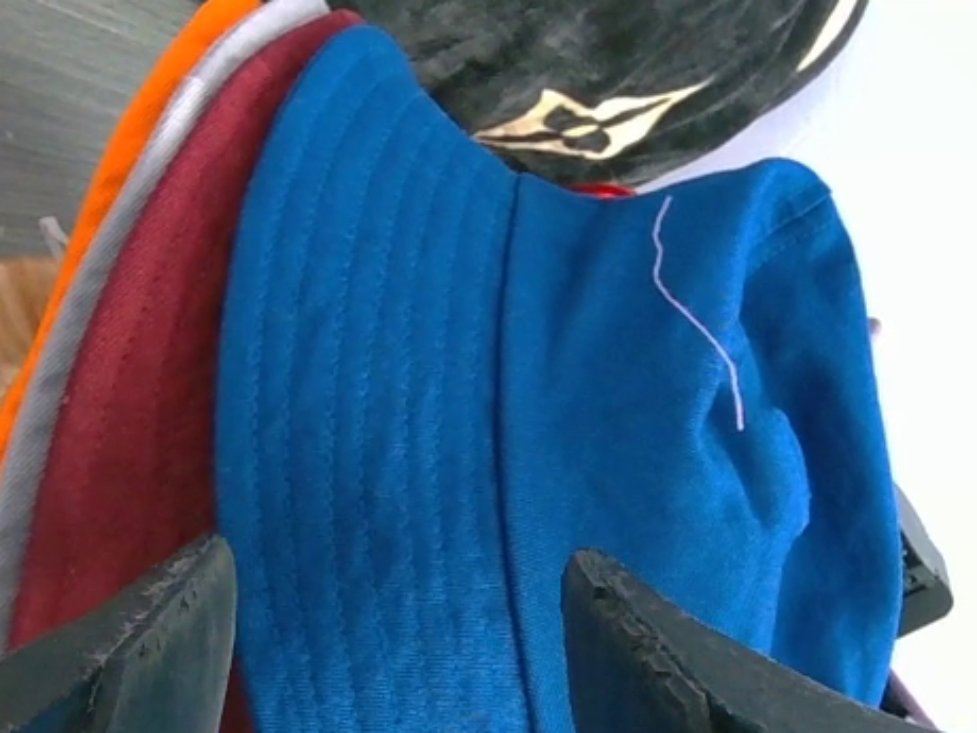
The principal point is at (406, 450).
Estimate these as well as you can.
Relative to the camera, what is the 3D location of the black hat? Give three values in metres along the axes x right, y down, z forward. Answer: (0.102, -0.207, 0.473)
